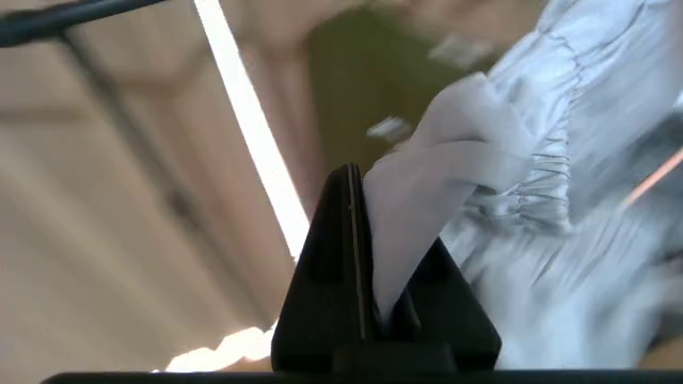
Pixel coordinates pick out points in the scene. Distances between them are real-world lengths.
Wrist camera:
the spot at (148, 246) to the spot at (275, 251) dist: 328 millimeters.
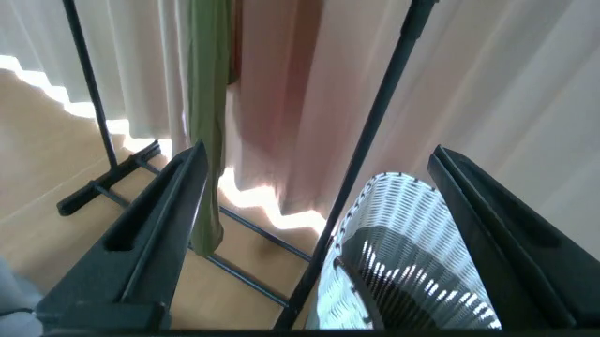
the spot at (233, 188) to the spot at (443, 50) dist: 748 millimeters.
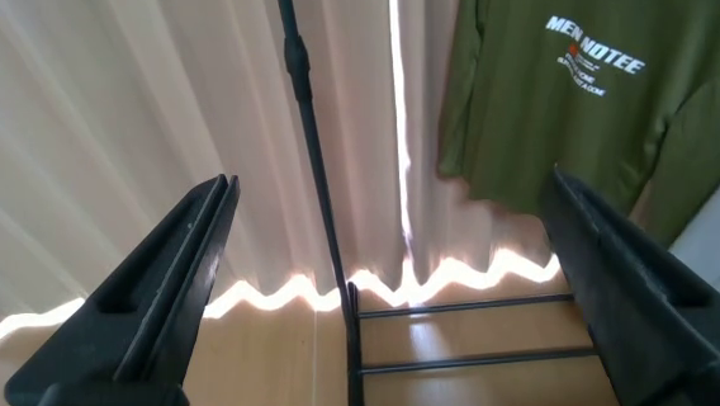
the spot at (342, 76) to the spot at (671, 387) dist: 810 millimeters.
